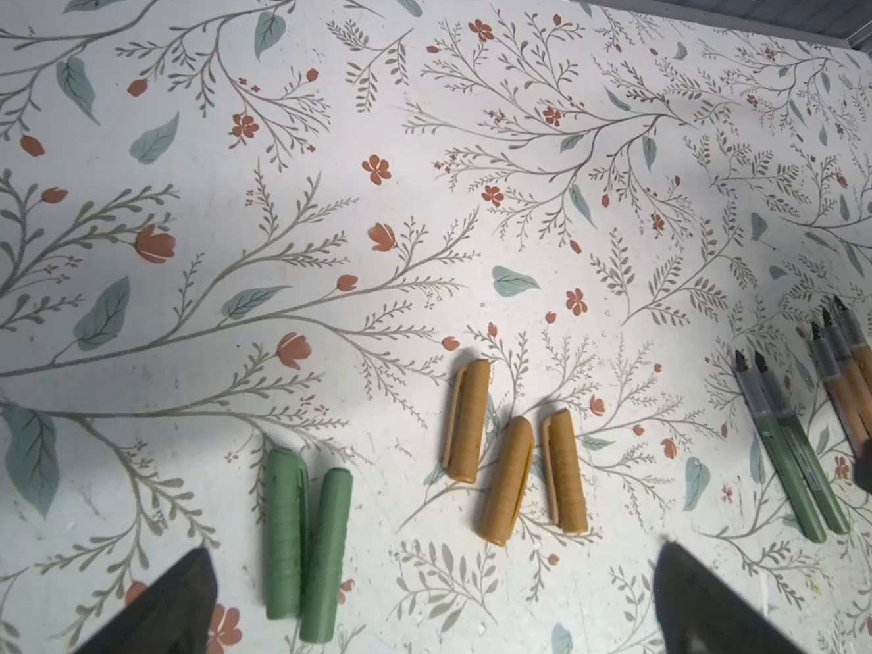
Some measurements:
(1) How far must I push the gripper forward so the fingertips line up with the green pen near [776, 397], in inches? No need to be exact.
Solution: 7 in
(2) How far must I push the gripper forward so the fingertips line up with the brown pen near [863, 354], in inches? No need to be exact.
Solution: 10 in
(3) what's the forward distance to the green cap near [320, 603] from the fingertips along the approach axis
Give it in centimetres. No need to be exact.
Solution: 4 cm
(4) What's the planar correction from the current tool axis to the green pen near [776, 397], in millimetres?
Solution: Right: 235 mm, down: 94 mm
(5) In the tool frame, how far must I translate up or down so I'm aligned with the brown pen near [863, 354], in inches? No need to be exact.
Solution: Down: 4 in
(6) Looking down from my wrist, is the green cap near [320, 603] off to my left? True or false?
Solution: True
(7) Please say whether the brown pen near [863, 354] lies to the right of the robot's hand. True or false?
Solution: True
